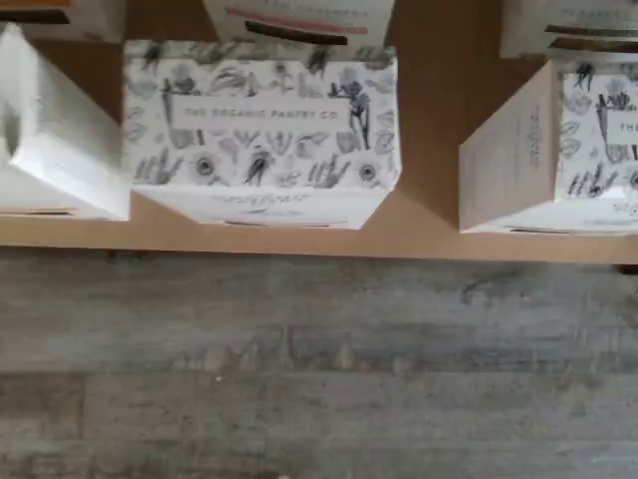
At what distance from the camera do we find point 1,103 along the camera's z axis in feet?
0.84

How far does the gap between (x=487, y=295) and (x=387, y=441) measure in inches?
5.86

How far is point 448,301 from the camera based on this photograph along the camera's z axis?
1.683 ft

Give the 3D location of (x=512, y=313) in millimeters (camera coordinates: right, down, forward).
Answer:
(158, 54, 513)

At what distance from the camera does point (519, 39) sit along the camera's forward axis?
0.42 m

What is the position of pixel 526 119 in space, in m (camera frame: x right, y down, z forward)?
(0.098, -0.065, 0.298)

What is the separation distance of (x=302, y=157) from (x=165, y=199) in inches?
3.06

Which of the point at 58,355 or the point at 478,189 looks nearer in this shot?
the point at 478,189

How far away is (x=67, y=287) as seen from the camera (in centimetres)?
50.4

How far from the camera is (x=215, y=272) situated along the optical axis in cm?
51.0

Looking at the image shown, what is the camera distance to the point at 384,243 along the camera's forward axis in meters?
0.45

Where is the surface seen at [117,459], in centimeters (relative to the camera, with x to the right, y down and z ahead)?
(-17.1, 17.0, 49.3)

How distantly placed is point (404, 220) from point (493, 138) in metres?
0.11

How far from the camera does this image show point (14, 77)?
0.861 feet

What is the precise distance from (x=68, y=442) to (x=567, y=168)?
0.43 metres

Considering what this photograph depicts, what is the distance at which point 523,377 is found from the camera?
20.01 inches

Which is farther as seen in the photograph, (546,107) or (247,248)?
(247,248)

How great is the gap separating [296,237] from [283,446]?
180 millimetres

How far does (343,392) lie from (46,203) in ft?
0.90

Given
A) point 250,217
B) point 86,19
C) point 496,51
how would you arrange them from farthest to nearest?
point 496,51
point 86,19
point 250,217

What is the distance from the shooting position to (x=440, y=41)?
1.481 feet

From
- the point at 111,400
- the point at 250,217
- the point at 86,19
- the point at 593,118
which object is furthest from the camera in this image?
the point at 111,400

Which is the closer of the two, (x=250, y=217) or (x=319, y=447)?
(x=250, y=217)
